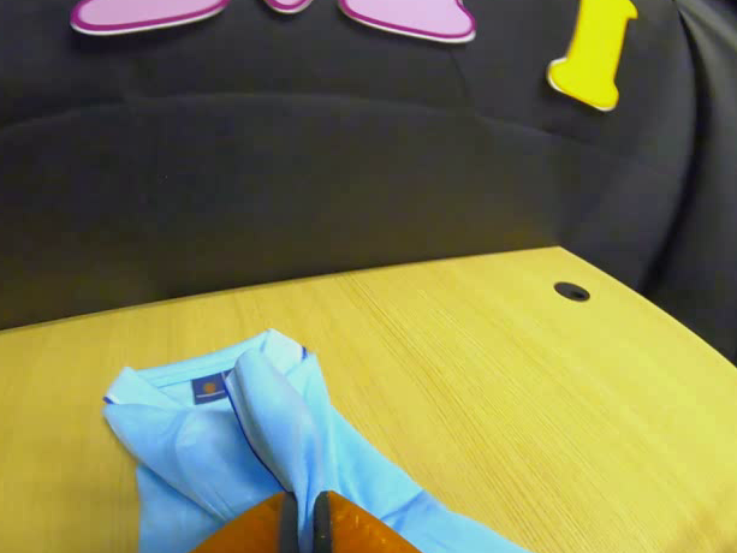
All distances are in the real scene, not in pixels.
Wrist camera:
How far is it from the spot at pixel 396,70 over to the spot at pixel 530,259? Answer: roughly 33.9cm
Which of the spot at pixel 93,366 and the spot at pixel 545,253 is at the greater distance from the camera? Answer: the spot at pixel 545,253
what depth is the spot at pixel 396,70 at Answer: roughly 30.0cm
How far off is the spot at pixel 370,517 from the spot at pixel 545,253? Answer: roughly 52.1cm
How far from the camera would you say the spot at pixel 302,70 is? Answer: roughly 27.5cm
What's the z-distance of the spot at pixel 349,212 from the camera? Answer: roughly 37.9cm
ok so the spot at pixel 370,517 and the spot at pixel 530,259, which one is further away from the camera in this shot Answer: the spot at pixel 530,259
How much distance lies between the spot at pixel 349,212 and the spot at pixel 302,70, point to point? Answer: roughly 16.4cm
